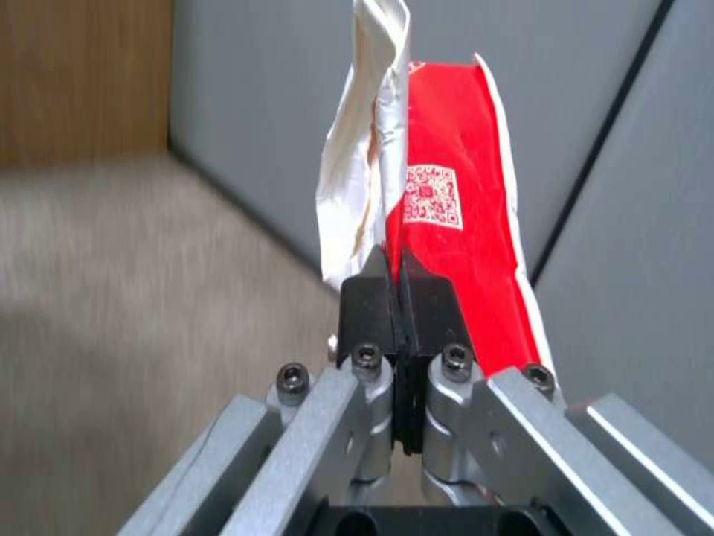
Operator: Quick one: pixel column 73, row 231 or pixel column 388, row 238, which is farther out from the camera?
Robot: Pixel column 73, row 231.
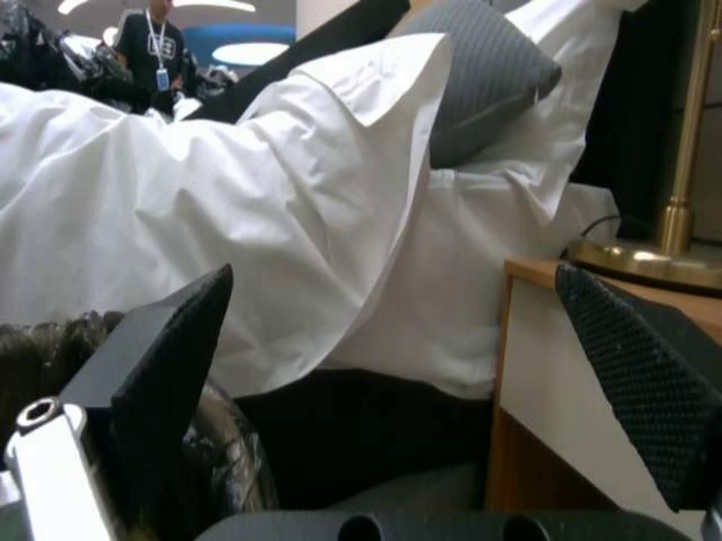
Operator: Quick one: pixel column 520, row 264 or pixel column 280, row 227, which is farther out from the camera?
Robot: Pixel column 520, row 264.
